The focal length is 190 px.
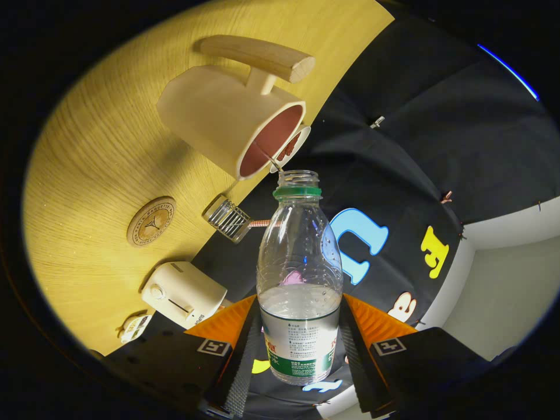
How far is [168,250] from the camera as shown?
1.167 ft

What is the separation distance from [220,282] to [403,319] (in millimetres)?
1050

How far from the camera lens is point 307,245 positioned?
0.352 ft

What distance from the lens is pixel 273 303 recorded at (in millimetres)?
105

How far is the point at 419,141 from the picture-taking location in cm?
82.2

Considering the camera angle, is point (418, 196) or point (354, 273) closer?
point (354, 273)

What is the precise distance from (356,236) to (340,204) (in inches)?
7.14

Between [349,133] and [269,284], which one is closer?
[269,284]

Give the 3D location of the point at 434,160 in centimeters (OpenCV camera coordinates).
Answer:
(92.6, -36.6, 85.2)

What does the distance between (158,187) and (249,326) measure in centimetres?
22.7

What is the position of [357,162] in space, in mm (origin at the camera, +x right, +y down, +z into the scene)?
(392, -285, 896)

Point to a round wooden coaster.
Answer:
[151,221]

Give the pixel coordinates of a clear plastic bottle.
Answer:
(298,274)

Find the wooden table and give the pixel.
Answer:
(93, 163)

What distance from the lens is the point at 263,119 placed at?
65 mm

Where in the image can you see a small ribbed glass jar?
[227, 220]

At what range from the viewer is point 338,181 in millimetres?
847

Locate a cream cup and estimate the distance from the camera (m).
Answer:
[231,119], 0.067 m

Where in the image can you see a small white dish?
[293,146]

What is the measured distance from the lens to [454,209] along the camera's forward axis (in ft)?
3.292

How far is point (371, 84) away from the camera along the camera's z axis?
2.296 feet

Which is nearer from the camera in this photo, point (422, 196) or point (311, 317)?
point (311, 317)

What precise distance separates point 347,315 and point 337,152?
925 millimetres
